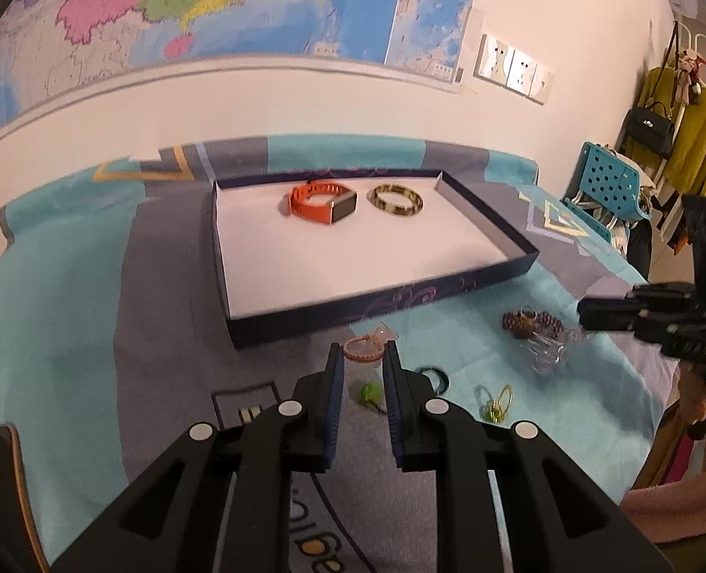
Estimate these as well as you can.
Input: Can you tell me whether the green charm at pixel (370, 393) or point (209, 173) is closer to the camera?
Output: the green charm at pixel (370, 393)
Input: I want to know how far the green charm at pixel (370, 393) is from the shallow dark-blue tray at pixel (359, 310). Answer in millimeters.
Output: 57mm
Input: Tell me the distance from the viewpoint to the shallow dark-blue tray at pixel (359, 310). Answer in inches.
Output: 7.6in
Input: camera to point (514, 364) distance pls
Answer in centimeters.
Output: 19.7cm
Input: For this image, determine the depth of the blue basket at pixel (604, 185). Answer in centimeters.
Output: 62.1cm
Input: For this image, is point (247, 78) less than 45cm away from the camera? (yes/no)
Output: yes
